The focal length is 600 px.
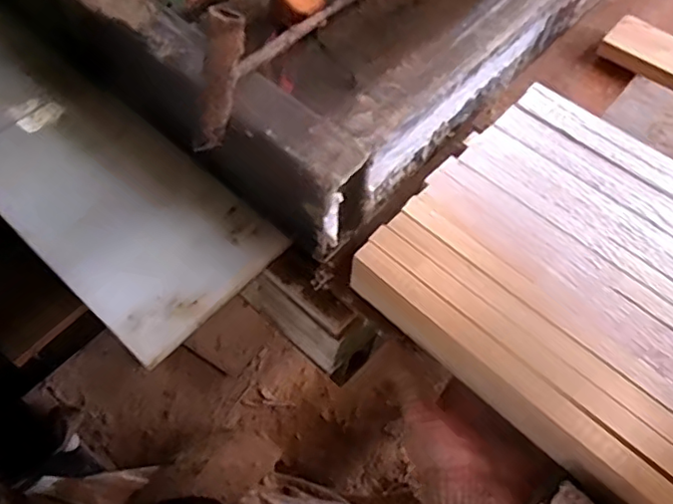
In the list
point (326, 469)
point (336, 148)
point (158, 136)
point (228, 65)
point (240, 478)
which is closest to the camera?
point (228, 65)

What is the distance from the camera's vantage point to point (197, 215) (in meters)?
0.522

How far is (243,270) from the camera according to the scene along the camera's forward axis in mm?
497

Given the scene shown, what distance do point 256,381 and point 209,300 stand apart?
854 millimetres

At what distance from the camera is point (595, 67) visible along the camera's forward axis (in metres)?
0.674

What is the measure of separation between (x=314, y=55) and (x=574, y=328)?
1.179ft

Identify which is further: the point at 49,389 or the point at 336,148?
the point at 49,389

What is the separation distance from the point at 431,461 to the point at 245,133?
277 millimetres

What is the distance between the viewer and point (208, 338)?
131.9 centimetres

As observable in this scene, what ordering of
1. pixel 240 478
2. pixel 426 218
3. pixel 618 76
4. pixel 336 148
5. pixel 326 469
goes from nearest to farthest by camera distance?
pixel 336 148, pixel 426 218, pixel 618 76, pixel 240 478, pixel 326 469

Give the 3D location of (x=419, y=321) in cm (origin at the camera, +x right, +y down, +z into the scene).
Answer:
(6.2, 5.2, 45.0)

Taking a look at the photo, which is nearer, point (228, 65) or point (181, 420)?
point (228, 65)

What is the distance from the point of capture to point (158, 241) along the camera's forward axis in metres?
0.508

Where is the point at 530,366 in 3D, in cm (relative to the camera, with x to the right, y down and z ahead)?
(13.5, 7.9, 42.0)

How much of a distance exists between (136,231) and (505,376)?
32.3 centimetres

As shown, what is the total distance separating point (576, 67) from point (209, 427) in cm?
95.8

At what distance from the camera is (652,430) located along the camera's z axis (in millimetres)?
400

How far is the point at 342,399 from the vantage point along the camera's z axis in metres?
1.281

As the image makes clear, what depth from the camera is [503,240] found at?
47.0cm

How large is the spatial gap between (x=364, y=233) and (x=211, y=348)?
0.878m

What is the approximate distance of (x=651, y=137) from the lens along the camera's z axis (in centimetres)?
178.1

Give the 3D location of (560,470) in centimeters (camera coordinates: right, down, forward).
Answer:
(16.2, 15.8, 43.6)

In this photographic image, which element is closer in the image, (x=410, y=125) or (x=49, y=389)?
(x=410, y=125)
